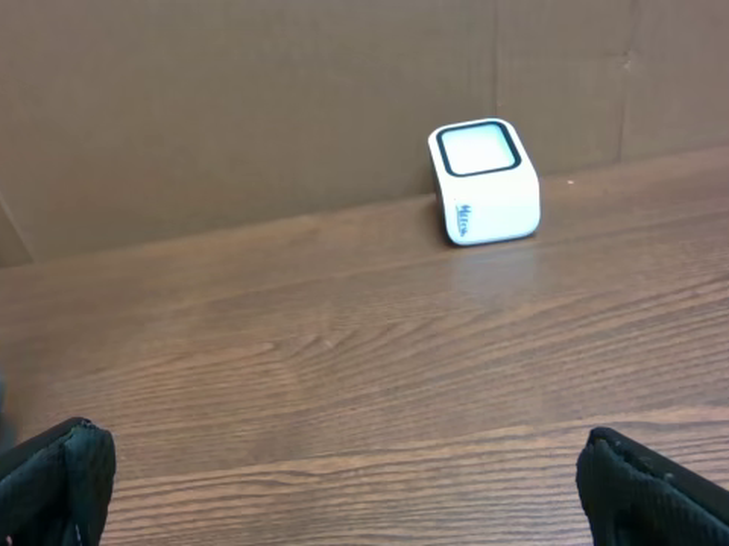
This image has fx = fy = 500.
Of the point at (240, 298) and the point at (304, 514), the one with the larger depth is the point at (240, 298).
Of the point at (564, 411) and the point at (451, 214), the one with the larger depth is the point at (451, 214).
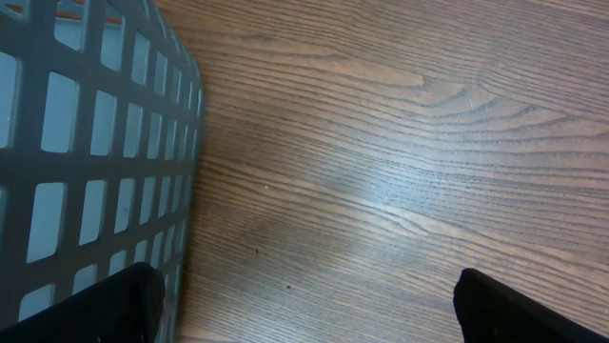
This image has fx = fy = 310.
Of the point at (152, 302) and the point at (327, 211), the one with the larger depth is the point at (327, 211).
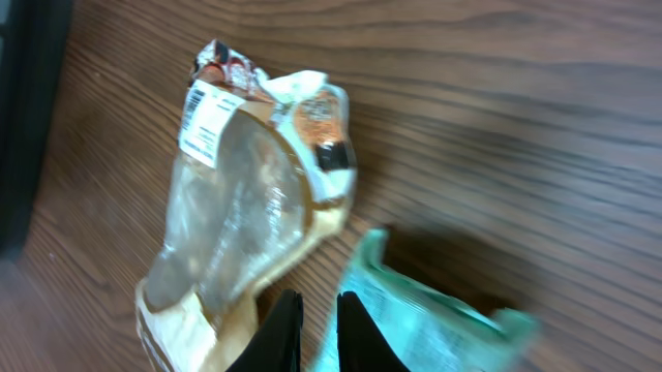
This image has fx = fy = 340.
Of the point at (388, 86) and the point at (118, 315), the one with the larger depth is the point at (118, 315).
